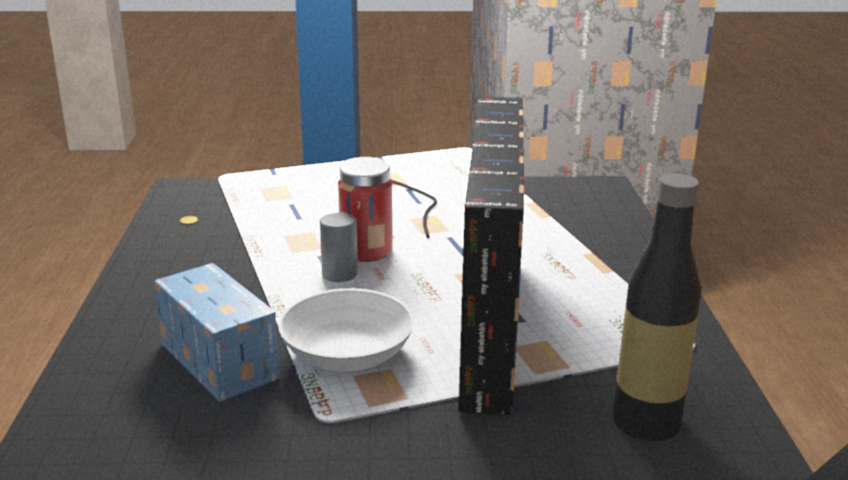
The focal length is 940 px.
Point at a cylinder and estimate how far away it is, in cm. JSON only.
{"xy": [338, 246], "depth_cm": 104.8}
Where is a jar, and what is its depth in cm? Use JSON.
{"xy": [368, 205], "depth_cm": 107.8}
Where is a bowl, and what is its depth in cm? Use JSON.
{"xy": [346, 328], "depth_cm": 96.6}
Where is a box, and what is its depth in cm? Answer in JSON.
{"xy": [218, 330], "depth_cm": 83.5}
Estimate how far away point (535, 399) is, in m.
0.870
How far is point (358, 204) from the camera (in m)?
1.078
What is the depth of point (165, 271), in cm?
109.6
